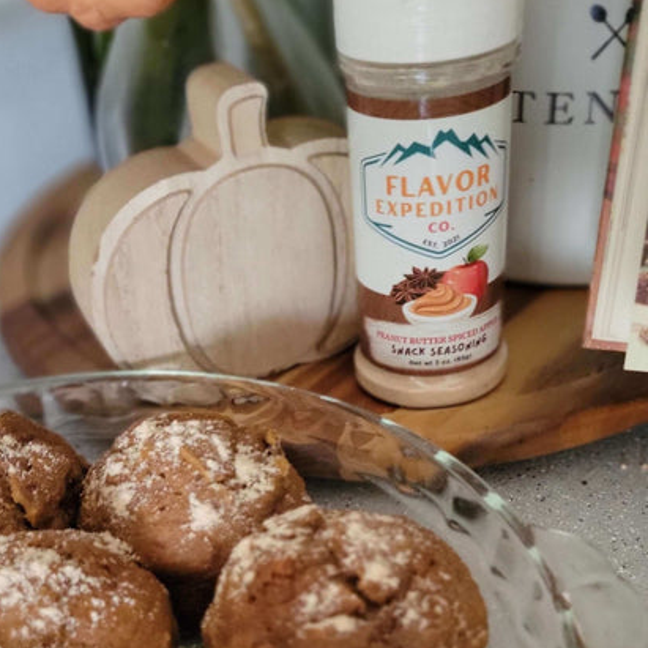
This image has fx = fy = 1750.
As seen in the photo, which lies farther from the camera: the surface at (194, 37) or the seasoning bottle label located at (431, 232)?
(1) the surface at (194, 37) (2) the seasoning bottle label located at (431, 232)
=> 1
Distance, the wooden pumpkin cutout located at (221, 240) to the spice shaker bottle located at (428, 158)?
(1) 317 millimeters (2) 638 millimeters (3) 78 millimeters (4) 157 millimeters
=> 3
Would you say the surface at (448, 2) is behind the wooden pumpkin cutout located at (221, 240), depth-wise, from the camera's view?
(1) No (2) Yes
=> 1
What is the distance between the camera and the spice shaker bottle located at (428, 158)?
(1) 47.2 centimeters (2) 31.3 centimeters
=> 1
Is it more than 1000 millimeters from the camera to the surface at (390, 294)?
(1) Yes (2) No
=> 2
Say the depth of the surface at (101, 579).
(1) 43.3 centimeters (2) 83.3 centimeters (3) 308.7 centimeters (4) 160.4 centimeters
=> 1
